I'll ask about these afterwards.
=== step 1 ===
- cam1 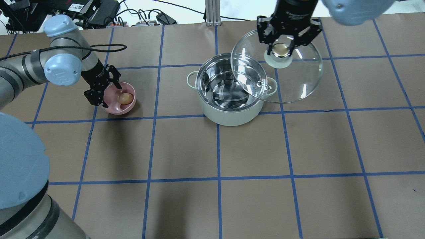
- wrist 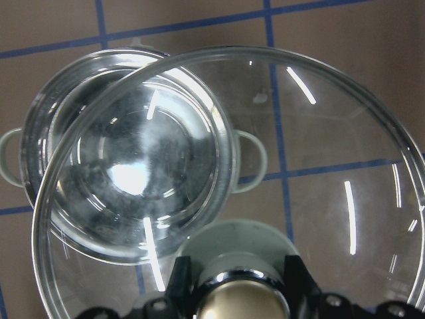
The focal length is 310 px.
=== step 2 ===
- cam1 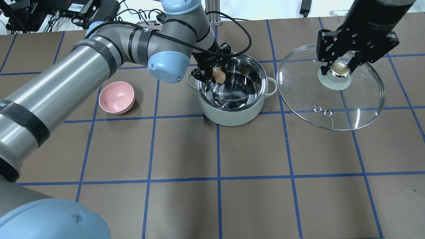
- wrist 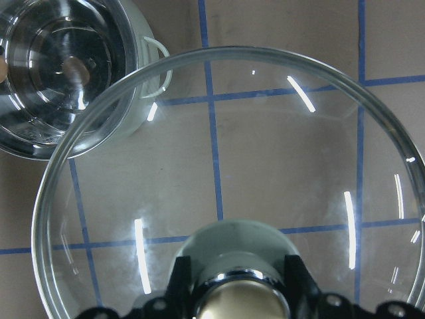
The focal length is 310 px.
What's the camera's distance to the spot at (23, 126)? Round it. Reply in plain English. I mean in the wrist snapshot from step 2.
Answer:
Depth: 42 cm.
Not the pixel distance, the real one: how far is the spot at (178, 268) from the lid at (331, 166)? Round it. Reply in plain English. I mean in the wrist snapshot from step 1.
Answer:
Somewhere around 37 cm.
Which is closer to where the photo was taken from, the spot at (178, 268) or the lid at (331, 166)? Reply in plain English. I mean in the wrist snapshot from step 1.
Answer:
It's the spot at (178, 268).
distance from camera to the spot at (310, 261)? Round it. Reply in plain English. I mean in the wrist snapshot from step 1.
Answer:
Looks like 47 cm.
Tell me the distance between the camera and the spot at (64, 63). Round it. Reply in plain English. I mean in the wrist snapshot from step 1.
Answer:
The depth is 45 cm.
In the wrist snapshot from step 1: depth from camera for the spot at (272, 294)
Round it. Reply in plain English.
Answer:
Depth: 13 cm.
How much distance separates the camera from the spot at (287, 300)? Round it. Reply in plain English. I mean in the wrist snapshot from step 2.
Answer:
The depth is 13 cm.
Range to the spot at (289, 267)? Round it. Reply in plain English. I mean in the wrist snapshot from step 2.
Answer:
Roughly 14 cm from the viewpoint.
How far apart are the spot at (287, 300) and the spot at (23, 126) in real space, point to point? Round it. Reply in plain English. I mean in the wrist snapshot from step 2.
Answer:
~42 cm
